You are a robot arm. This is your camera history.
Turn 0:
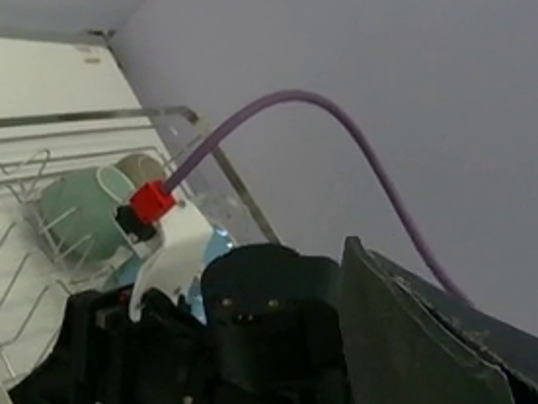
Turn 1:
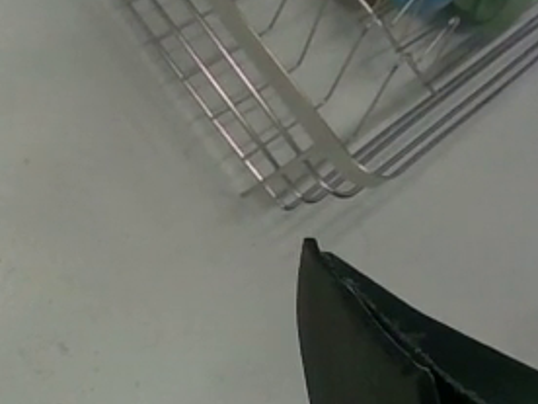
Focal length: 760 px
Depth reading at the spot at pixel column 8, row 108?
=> The camera is 41.3 cm from the spot at pixel column 8, row 108.
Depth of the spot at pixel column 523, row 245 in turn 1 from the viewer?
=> 59.2 cm, roughly.
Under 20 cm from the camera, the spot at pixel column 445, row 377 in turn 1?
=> yes
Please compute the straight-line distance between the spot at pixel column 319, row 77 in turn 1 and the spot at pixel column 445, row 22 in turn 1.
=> Estimated: 14.9 cm.
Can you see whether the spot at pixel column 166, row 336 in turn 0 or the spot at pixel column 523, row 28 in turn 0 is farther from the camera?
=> Probably the spot at pixel column 523, row 28 in turn 0.
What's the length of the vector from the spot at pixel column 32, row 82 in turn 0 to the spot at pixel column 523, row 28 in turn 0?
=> About 53.0 cm, straight-line.
